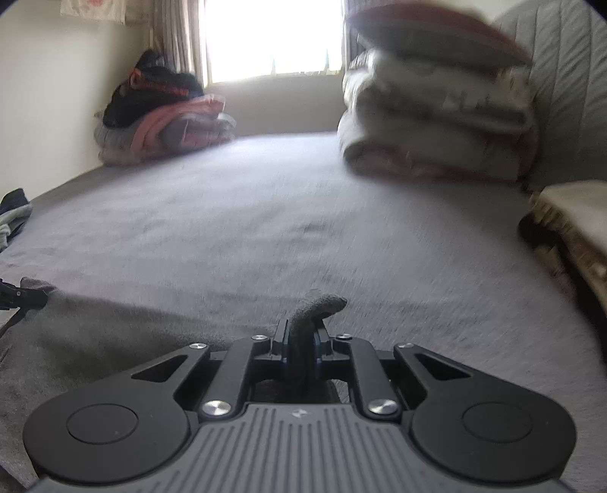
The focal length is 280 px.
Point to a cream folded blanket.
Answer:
(577,212)

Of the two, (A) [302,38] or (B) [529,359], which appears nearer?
(B) [529,359]

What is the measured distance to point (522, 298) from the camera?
20.8 centimetres

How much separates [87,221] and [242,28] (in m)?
2.678

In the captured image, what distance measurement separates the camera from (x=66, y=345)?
164 mm

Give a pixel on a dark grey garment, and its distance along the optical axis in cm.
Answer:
(114, 330), 18.2 cm

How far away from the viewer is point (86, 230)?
449 mm

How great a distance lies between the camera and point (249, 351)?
3.24 inches

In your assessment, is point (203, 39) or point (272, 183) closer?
point (272, 183)

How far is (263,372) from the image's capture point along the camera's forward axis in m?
0.085

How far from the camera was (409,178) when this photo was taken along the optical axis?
0.580m

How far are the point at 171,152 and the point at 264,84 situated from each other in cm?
154.5

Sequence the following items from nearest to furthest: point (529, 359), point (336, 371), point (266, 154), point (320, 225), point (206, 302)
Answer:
point (336, 371) → point (529, 359) → point (206, 302) → point (320, 225) → point (266, 154)

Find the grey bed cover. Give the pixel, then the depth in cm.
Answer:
(266, 209), 44.9 cm

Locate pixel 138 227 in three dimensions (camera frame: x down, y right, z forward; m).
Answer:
(-0.049, -0.277, 0.429)

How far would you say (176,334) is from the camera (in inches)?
7.25

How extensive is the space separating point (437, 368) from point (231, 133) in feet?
5.569

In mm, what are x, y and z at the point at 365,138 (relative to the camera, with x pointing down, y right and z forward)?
(-276, 155, 612)

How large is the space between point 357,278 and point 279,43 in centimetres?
279.6

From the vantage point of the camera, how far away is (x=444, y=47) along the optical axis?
41.0 centimetres
